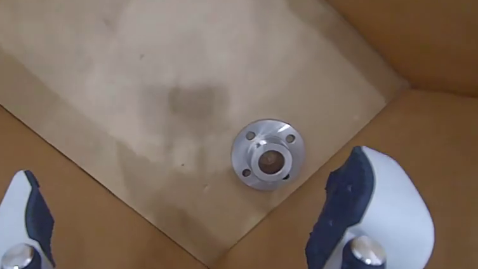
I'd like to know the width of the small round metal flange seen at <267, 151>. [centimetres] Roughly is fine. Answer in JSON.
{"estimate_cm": 6}
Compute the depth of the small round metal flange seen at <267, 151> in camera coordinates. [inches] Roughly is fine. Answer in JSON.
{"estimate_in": 9}
